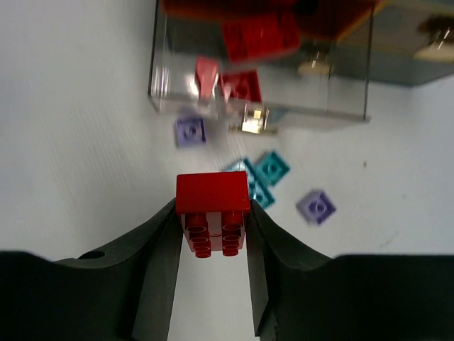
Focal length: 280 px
How wide is the darker purple lego located at (189, 128) from the gripper's point of view? A rough figure will do. Answer: 31 millimeters
Let me know whether the lavender lego located at (316, 206) exceeds 25 millimeters in width. Answer: yes
What distance separates the lavender lego located at (316, 206) from the camera? A rough figure will do. Answer: 335 millimeters
Checking: how far is the darker purple lego located at (189, 128) from my camera right now? A rough figure will do. Answer: 313 millimeters
